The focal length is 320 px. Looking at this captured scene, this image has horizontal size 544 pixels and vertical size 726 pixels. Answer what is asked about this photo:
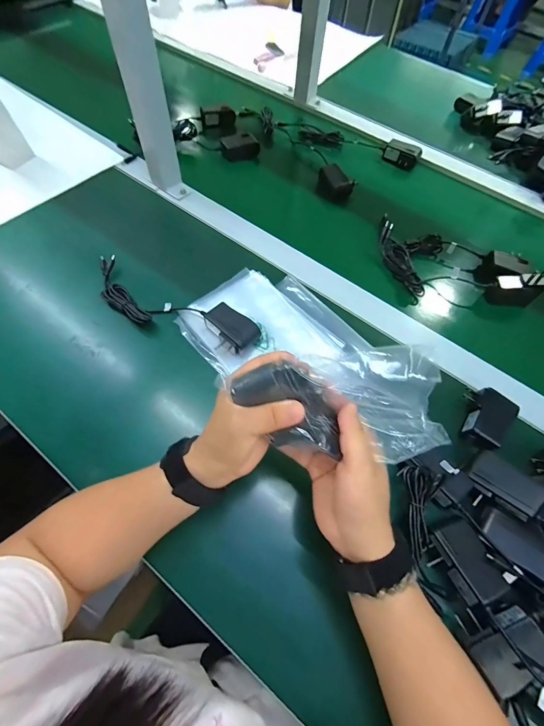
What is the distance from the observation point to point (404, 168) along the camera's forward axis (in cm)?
68.5

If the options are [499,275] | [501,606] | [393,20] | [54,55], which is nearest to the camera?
[501,606]

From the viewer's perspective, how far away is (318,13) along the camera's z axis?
64.7cm

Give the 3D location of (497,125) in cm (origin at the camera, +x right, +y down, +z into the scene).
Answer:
(49.4, -51.9, 70.5)

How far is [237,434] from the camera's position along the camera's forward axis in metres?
0.245

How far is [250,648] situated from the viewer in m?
0.309

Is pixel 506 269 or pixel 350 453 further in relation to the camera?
pixel 506 269

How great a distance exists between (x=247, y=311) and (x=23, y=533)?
34.5cm

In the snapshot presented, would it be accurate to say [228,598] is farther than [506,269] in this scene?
No

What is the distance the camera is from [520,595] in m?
0.317

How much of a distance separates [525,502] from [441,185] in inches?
25.62

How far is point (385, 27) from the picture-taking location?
74.14 inches

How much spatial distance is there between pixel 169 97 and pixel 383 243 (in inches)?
41.58

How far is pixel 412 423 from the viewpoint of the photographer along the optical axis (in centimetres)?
26.6

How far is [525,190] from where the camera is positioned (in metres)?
0.649

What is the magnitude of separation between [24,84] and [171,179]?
3.136 ft

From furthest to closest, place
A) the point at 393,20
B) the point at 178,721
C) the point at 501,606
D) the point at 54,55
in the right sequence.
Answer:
the point at 393,20 > the point at 54,55 > the point at 501,606 > the point at 178,721

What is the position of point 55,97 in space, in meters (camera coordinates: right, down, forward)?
(-0.769, -0.943, 1.145)

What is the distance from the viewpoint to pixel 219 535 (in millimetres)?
371

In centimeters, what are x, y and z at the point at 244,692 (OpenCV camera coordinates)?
(-2.9, 33.8, 33.0)

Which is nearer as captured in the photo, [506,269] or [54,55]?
[506,269]

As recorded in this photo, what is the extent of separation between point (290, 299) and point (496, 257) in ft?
1.169

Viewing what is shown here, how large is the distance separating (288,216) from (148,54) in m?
0.408
